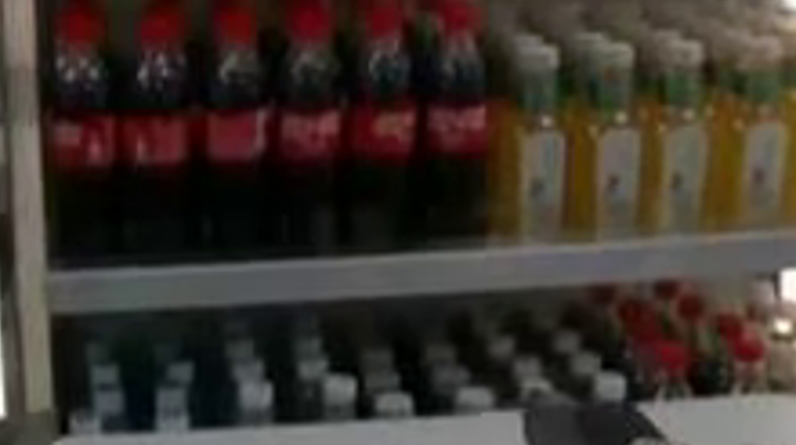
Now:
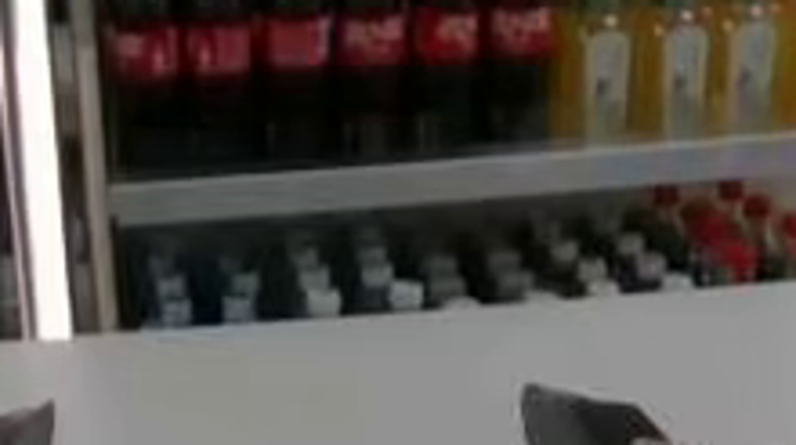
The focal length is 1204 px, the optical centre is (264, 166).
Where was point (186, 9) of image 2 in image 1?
[124, 98]
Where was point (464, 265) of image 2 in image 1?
[400, 360]
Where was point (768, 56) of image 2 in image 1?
[700, 159]
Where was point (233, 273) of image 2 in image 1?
[168, 362]
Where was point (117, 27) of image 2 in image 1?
[54, 114]
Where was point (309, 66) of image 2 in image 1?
[246, 158]
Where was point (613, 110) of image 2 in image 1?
[548, 209]
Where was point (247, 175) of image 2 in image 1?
[181, 266]
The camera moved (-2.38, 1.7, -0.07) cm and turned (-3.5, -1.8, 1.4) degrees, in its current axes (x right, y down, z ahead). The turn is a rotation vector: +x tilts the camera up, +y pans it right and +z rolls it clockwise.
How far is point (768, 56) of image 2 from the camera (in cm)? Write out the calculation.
In image 1: (700, 159)
Lens distortion: small
Without the rotation = (700, 159) rotated by (3.5, 1.8, -1.4) degrees = (743, 74)
Disparity in x = 743 - 768 = -25 px
Pixels from centre = 743 - 264 = 479 px
Depth = (focal length * move right - pixels from centre * move ahead) / disparity = (1204 * (-2.38) - 479 * (-0.07)) / (-25) = (-2865.52 - (-33.53)) / (-25) = -2831.99 / (-25) = 113.3 cm
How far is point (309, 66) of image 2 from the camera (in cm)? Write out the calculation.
In image 1: (246, 158)
Lens distortion: small
Without the rotation = (246, 158) rotated by (3.5, 1.8, -1.4) degrees = (283, 84)
Disparity in x = 283 - 309 = -26 px
Pixels from centre = 283 - 264 = 19 px
Depth = (focal length * move right - pixels from centre * move ahead) / disparity = (1204 * (-2.38) - 19 * (-0.07)) / (-26) = (-2865.52 - (-1.33)) / (-26) = -2864.19 / (-26) = 110.2 cm
